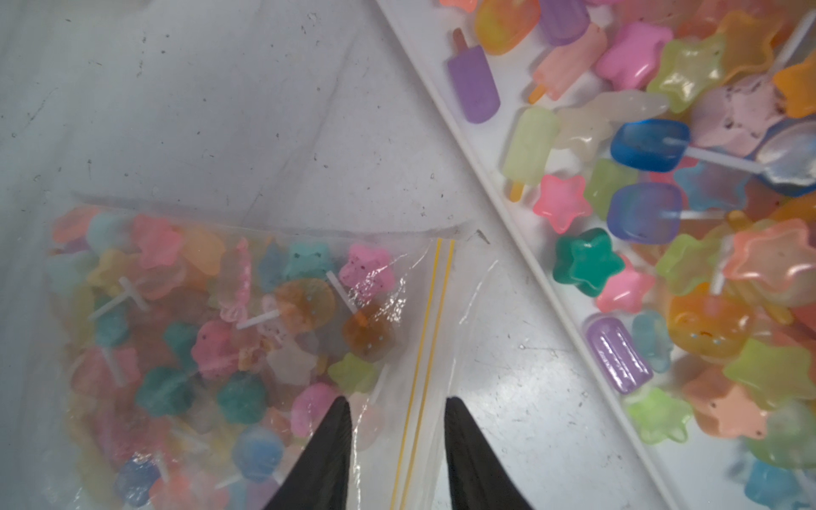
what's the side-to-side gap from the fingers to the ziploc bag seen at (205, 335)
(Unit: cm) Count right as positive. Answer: -8.7
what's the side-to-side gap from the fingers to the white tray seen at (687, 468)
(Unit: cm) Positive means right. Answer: 11.5
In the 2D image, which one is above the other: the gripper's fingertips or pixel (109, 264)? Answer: pixel (109, 264)
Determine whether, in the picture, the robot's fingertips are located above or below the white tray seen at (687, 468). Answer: above
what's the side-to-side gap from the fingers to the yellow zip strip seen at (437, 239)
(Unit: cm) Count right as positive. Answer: 1.6
